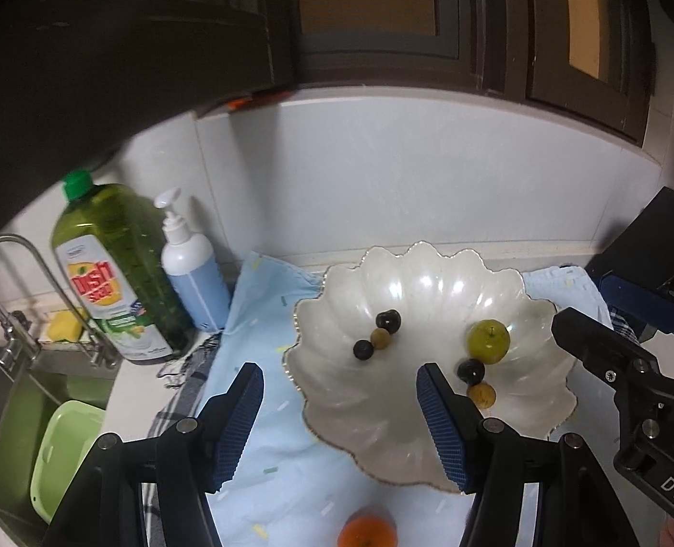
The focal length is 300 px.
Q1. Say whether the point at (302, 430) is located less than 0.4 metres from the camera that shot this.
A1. Yes

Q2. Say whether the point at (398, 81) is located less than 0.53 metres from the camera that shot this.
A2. Yes

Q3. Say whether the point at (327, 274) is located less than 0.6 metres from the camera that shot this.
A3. Yes

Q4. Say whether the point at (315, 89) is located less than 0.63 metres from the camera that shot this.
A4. Yes

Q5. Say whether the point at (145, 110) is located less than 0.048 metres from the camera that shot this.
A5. No

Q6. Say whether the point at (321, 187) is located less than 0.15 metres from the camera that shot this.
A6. No

